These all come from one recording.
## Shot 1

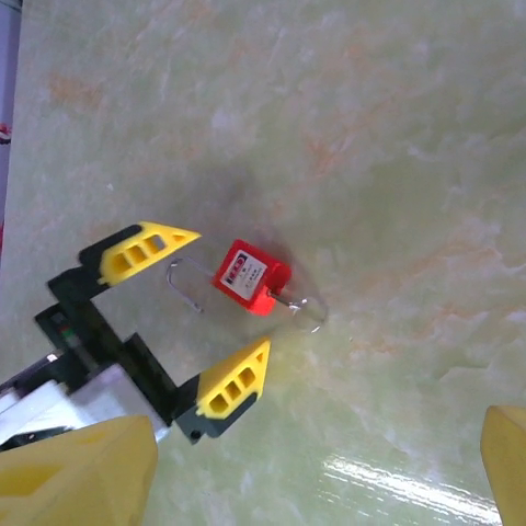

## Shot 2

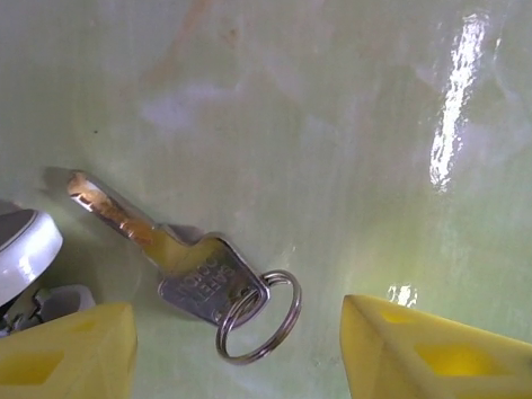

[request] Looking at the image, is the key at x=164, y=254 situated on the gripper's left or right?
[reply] From what I can see, left.
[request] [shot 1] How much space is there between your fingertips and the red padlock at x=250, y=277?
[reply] I estimate 204 millimeters.
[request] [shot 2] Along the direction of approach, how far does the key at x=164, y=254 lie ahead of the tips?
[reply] Something like 14 millimeters.
